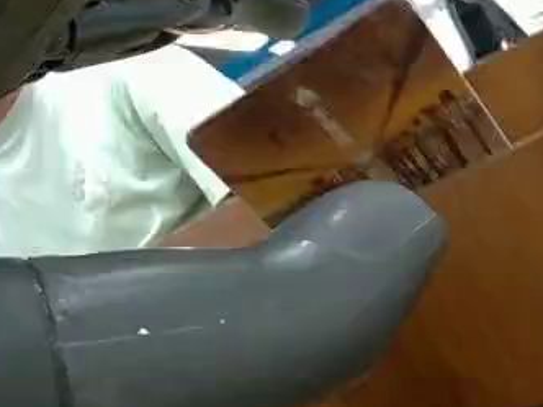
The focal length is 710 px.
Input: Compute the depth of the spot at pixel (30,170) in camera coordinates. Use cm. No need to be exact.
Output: 98 centimetres
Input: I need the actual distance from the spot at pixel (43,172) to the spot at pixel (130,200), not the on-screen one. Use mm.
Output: 119 millimetres
